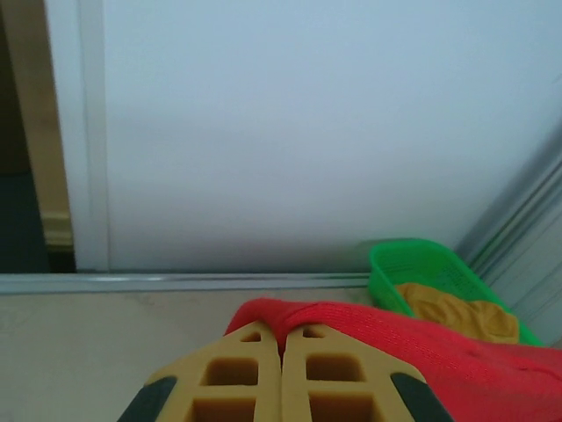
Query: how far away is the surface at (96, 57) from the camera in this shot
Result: approx. 477 mm
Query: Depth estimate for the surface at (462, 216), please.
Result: approx. 890 mm
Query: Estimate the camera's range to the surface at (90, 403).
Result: approx. 485 mm
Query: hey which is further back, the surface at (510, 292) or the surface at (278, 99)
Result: the surface at (510, 292)
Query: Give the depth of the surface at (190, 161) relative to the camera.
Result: approx. 611 mm
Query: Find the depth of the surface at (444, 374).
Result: approx. 96 mm
